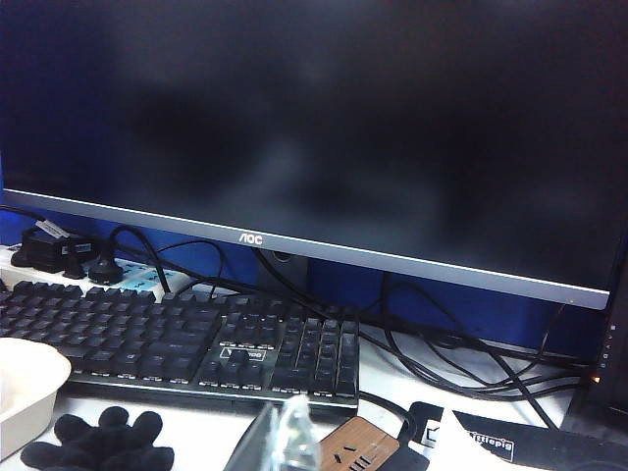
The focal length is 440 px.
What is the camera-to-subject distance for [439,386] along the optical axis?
0.460 m

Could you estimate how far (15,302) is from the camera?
1.551ft

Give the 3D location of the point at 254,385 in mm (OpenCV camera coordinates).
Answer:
(-56, 129, 383)

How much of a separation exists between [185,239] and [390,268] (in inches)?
12.82

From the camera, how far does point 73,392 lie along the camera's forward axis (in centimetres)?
40.0

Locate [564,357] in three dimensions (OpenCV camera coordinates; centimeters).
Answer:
(28.0, 14.1, 51.3)

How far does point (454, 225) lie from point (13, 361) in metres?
0.397

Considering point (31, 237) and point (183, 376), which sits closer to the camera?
point (183, 376)

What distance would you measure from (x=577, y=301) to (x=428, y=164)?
164mm

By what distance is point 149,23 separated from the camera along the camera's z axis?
0.406 metres

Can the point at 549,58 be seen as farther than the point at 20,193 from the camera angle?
No

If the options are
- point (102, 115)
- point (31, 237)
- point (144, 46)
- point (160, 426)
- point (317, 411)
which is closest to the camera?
point (160, 426)

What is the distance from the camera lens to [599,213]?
1.127 feet

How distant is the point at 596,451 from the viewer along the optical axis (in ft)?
1.218

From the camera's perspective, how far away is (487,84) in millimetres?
340

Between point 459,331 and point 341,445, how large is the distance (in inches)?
10.81

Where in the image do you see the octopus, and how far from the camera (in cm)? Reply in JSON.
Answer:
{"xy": [100, 444], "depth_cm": 29.1}

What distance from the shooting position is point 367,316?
0.560 metres
